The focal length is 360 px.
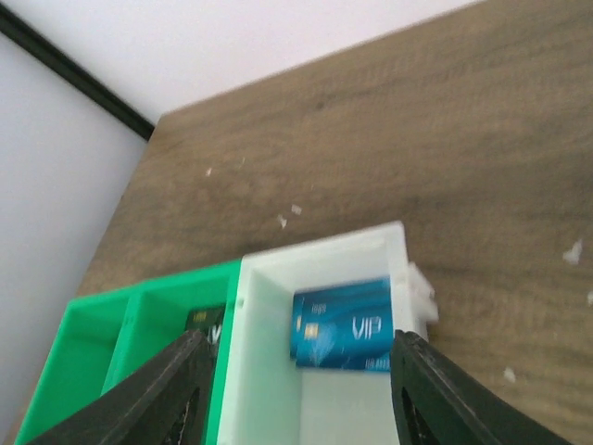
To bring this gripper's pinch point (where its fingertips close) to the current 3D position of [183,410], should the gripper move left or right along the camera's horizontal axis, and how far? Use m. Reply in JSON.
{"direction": "left", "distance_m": 0.027}

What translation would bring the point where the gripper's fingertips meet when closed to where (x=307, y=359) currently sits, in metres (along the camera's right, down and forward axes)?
(0.007, 0.065, 0.167)

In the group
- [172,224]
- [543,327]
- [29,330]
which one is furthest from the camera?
[29,330]

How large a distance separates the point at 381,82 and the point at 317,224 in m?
0.180

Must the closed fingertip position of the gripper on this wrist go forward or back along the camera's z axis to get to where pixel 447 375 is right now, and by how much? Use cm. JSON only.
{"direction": "back", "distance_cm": 2.6}

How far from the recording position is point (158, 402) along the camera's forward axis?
0.065 meters

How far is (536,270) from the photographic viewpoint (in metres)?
0.234

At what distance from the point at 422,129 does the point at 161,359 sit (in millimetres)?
323

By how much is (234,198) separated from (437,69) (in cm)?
26.4

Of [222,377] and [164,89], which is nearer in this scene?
[222,377]

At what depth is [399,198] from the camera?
1.037 feet

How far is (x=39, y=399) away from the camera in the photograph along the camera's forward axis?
1.100 feet

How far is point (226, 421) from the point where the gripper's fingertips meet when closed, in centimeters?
14.9

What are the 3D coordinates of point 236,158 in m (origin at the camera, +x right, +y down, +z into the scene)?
(-0.077, -0.085, 0.482)

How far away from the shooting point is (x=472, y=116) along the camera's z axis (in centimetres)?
31.5

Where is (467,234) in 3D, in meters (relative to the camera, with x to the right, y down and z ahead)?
(0.129, 0.009, 0.269)

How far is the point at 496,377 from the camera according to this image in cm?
21.9

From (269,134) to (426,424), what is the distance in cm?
42.6

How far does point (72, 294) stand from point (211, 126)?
1.220 feet

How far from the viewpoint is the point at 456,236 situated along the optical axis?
10.75 inches

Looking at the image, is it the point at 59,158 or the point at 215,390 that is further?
the point at 59,158

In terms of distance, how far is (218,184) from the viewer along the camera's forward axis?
477mm

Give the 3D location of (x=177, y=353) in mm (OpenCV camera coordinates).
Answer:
(-25, 28, 78)

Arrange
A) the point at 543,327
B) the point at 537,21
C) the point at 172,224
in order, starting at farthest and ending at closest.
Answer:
the point at 172,224 > the point at 537,21 > the point at 543,327

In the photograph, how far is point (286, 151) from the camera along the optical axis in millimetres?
433

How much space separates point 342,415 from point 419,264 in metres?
0.124
